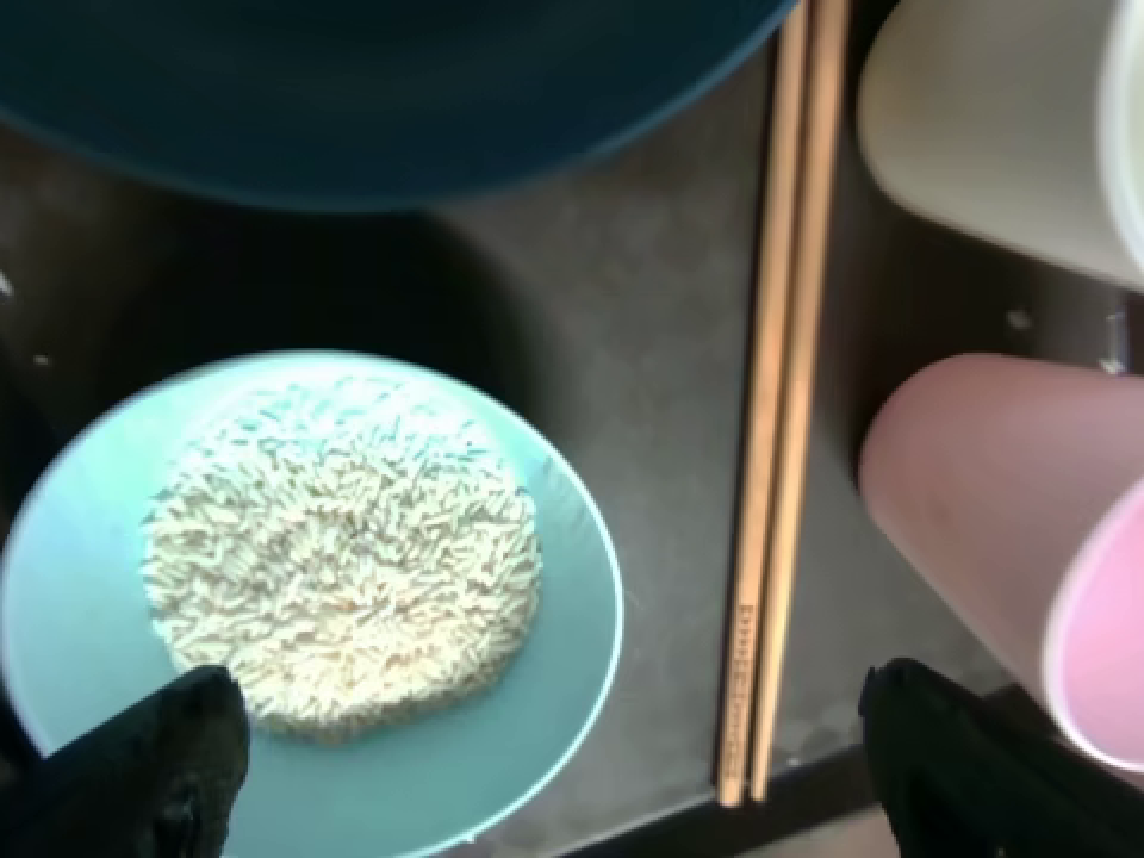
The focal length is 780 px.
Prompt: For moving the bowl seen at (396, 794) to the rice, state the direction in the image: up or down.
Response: up

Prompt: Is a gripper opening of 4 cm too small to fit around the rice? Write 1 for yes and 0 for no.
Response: 1

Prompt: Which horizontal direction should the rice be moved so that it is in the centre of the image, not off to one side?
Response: right

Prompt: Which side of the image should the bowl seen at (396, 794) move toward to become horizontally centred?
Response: right

